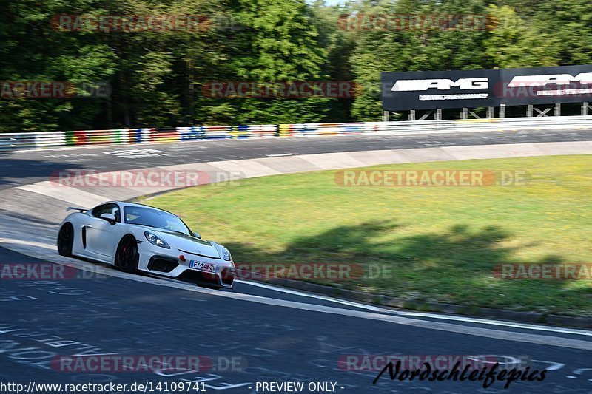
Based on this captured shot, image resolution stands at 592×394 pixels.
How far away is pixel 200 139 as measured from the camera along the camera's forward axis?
4409 centimetres

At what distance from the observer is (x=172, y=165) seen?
31094mm

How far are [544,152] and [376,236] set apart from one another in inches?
917

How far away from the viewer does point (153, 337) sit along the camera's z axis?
684 cm

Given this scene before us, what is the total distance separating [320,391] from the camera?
5.49 meters

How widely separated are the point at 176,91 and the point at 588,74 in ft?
103

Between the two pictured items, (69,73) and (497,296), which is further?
(69,73)

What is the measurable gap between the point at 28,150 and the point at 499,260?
28873 mm

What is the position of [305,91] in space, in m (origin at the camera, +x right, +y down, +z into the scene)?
(0.77, -8.80, 57.00)

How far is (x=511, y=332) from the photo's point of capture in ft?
28.0

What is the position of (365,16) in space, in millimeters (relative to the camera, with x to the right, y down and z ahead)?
(6566, -16954, 64375)

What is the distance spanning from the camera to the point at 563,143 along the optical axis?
1544 inches

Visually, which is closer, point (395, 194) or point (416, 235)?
point (416, 235)

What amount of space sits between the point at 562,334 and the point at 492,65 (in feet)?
179

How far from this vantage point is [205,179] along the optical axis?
28328 millimetres

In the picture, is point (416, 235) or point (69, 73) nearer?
point (416, 235)

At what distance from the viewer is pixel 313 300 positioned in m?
10.8

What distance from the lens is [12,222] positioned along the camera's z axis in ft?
56.9

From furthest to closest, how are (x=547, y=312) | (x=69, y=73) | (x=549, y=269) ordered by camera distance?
(x=69, y=73) → (x=549, y=269) → (x=547, y=312)

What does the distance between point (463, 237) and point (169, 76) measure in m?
40.9

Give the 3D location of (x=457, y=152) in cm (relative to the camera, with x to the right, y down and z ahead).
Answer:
(865, -238, 3669)

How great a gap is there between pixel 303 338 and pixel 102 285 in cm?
368

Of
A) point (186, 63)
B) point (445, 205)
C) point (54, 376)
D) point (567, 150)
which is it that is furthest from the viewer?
point (186, 63)
